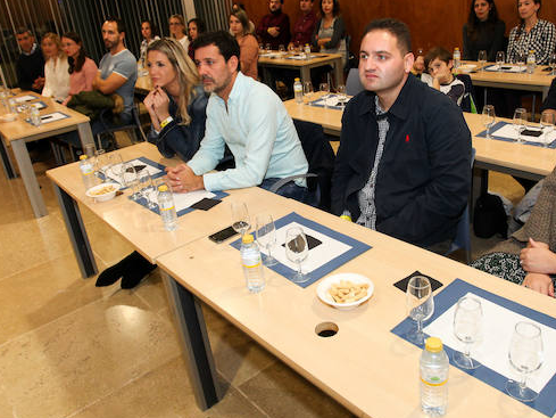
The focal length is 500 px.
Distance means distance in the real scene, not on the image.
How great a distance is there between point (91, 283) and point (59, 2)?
5.97 meters

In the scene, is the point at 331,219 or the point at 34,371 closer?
the point at 331,219

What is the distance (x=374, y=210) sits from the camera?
2391mm

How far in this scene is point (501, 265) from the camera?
1.92 meters

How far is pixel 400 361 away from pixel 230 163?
195 cm

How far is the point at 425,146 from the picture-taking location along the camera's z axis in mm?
2169

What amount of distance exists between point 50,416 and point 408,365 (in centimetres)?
187

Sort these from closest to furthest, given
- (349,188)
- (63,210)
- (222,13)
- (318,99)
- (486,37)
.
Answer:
(349,188)
(63,210)
(318,99)
(486,37)
(222,13)

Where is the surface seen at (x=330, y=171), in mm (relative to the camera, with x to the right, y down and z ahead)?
(303, -217, 2843)

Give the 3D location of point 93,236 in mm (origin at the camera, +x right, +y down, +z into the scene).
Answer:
(-1439, 206, 4106)

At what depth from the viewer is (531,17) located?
4.94 m

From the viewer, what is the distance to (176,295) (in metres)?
2.05

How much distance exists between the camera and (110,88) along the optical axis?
4.91 metres

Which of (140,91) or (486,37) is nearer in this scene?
(486,37)

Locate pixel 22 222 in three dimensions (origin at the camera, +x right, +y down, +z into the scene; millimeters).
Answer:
(-2174, 106, 4498)

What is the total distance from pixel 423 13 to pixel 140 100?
3894 millimetres

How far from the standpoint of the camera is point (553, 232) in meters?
1.82

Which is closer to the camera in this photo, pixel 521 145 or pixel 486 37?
pixel 521 145

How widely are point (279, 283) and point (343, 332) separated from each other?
34 cm

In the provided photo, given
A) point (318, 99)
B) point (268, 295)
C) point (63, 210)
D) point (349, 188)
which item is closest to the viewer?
point (268, 295)

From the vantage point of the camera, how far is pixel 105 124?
5.13m

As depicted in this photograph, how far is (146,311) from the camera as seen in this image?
3.09 metres

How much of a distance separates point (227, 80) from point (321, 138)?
23.8 inches
